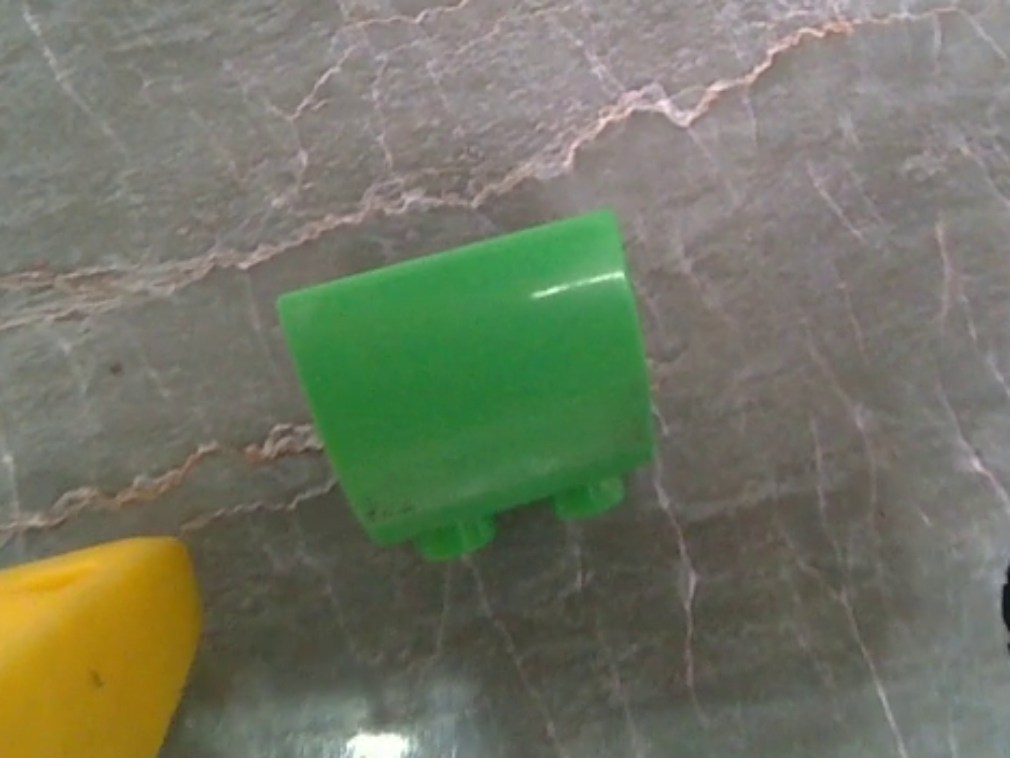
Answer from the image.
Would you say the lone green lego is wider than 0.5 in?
yes

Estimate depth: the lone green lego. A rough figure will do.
3 in

